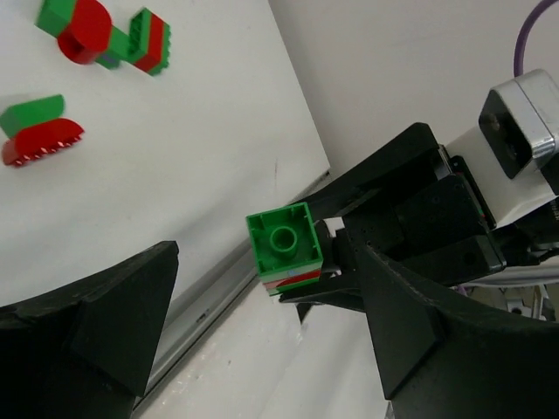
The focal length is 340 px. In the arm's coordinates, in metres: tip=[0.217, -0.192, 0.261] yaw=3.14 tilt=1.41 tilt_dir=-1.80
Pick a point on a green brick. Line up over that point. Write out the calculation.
Green brick: pixel (286, 248)
Going straight down, the gripper lands at: (33, 302)
Gap right in the picture: about 0.022 m
Gap up in the picture: about 0.008 m
Picture right, in the arm's axes = (cos(yaw), sin(yaw)) = (cos(3.14), sin(3.14)) = (-1.000, 0.002)
Picture up, in the arm's axes = (-sin(yaw), cos(yaw)) = (-0.002, -1.000)
Move = gap right * picture right + gap up * picture up = 0.022 * (-1.000, 0.002) + 0.008 * (-0.002, -1.000) = (-0.022, -0.008) m
Goal = tip + move = (0.217, -0.192) + (-0.022, -0.008) = (0.195, -0.200) m
Length of the move = sqrt((-0.022)^2 + (-0.008)^2) = 0.023 m
Lined up before moving (within 0.02 m)? 0.023 >= 0.02, so no
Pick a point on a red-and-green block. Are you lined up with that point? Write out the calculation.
Red-and-green block: pixel (150, 32)
Going straight down, the gripper lands at: (33, 302)
Gap right in the picture: about 0.026 m
Gap up in the picture: about 0.319 m
Picture right, in the arm's axes = (cos(yaw), sin(yaw)) = (cos(3.14), sin(3.14)) = (-1.000, 0.002)
Picture up, in the arm's axes = (-sin(yaw), cos(yaw)) = (-0.002, -1.000)
Move = gap right * picture right + gap up * picture up = 0.026 * (-1.000, 0.002) + 0.319 * (-0.002, -1.000) = (-0.027, -0.319) m
Goal = tip + move = (0.217, -0.192) + (-0.027, -0.319) = (0.190, -0.511) m
Length of the move = sqrt((-0.027)^2 + (-0.319)^2) = 0.320 m
Lined up (within 0.02 m)? 0.320 >= 0.02, so no
